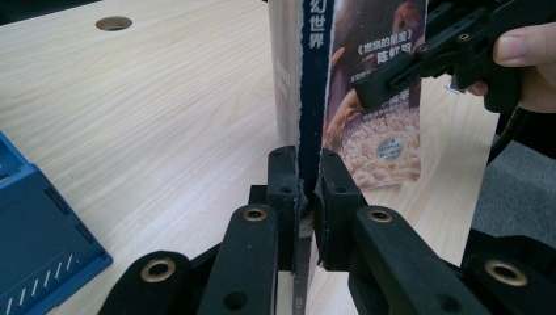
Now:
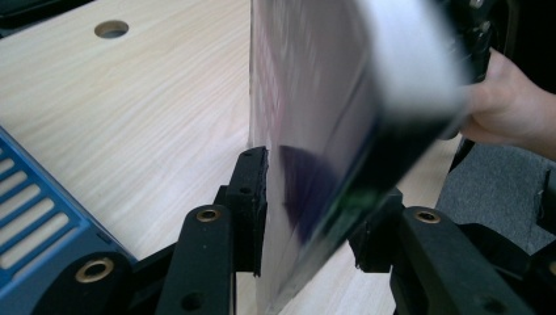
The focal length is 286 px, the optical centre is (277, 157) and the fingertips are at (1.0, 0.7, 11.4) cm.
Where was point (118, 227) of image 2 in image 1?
[90, 213]
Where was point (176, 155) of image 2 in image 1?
[169, 138]
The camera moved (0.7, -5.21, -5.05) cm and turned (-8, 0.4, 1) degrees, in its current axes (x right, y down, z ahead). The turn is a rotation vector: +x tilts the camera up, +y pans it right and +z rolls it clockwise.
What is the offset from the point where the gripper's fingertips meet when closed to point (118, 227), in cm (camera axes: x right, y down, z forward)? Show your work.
Match in image 1: (90, 213)
Lens distortion: small
With the camera's turn undone = (90, 213) rotated by (8, -0.4, -1) degrees = (91, 176)
Parallax in y = 176 - 227 = -51 px
Pixels from centre = 176 - 157 = 19 px
Depth = (focal length * move down - pixels from centre * move ahead) / parallax = (286 * (-5.21) - 19 * (-5.05)) / (-51) = (-1490.06 - (-95.95)) / (-51) = -1394.11 / (-51) = 27.3 cm
Right of the camera ~ -15.4 cm
Down from the camera ~ 6.7 cm
From the fingertips = (right, down, depth) - fingertips = (-15.4, 6.7, 27.3) - (1.0, 0.7, 11.4) = (-16.4, 6.0, 15.9) cm
Between the fingers? no
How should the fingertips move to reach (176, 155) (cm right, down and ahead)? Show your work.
Match in image 1: (169, 138)
Lens distortion: small
With the camera's turn undone = (169, 138) rotated by (8, -0.4, -1) degrees = (164, 99)
Parallax in y = 99 - 155 = -56 px
Pixels from centre = 99 - 157 = -58 px
Depth = (focal length * move down - pixels from centre * move ahead) / parallax = (286 * (-5.21) - (-58) * (-5.05)) / (-56) = (-1490.06 - 292.9) / (-56) = -1782.96 / (-56) = 31.8 cm
Right of the camera ~ -11.4 cm
Down from the camera ~ -0.3 cm
From the fingertips = (right, down, depth) - fingertips = (-11.4, -0.3, 31.8) - (1.0, 0.7, 11.4) = (-12.4, -1.0, 20.4) cm
Between the fingers? no
